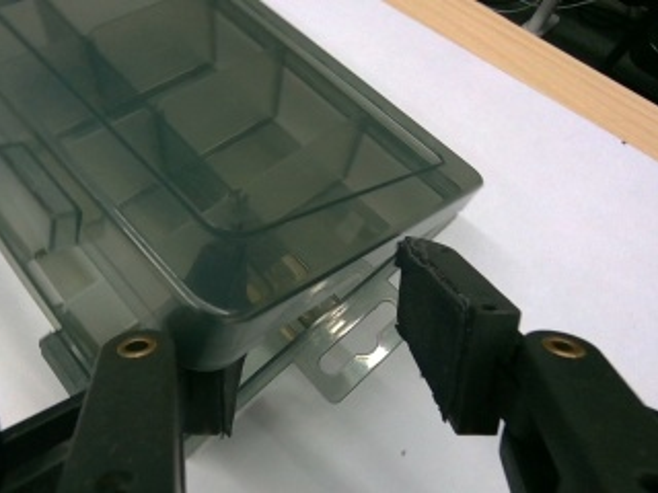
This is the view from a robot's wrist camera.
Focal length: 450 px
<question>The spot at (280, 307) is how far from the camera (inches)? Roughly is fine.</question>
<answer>3 inches</answer>
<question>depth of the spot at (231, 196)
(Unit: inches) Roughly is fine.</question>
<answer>5 inches</answer>
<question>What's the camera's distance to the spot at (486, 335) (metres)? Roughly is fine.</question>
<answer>0.08 metres</answer>
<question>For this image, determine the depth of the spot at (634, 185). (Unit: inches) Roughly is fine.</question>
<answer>10 inches</answer>
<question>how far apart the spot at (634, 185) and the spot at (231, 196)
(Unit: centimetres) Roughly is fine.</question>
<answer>23 centimetres</answer>
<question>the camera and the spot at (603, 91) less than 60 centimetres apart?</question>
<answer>Yes</answer>
